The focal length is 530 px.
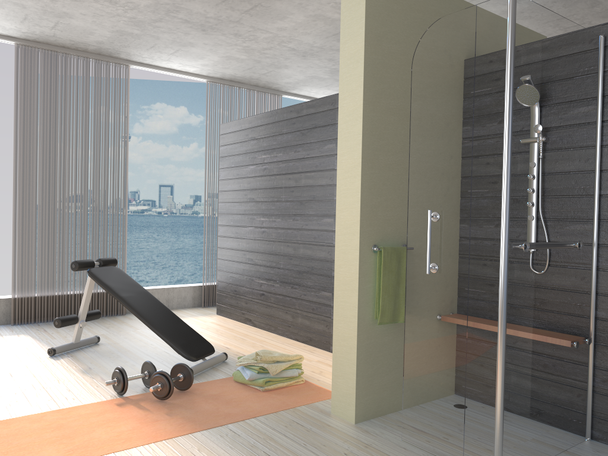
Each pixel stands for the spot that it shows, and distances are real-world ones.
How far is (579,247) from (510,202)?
651 millimetres

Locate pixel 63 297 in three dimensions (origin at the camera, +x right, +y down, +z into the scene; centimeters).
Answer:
(-246, 71, 539)

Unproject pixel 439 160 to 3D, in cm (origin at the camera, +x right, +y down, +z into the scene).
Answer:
(63, -32, 245)

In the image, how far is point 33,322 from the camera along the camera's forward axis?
522 cm

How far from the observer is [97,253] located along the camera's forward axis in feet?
18.3

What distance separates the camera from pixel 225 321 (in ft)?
18.3

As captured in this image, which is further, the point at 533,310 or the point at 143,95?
the point at 143,95

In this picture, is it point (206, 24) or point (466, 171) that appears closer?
point (466, 171)

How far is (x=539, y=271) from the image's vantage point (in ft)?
7.71

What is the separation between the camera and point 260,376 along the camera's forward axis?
3.38m

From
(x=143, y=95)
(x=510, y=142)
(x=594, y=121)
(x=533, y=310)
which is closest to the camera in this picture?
(x=510, y=142)

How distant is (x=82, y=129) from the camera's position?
545 centimetres

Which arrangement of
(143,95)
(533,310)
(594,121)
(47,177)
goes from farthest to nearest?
(143,95), (47,177), (594,121), (533,310)

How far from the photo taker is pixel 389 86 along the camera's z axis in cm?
295

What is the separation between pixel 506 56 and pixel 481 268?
35.2 inches

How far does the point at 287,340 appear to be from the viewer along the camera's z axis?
15.6ft

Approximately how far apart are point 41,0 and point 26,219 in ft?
6.92

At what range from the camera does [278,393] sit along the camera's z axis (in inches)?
131

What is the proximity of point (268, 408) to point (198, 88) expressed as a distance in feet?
110

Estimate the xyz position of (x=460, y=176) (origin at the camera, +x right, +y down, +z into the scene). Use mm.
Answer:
(702, -233, 2362)

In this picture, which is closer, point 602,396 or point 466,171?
point 466,171

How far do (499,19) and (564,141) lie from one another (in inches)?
25.9

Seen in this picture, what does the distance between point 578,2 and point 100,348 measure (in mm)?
4596
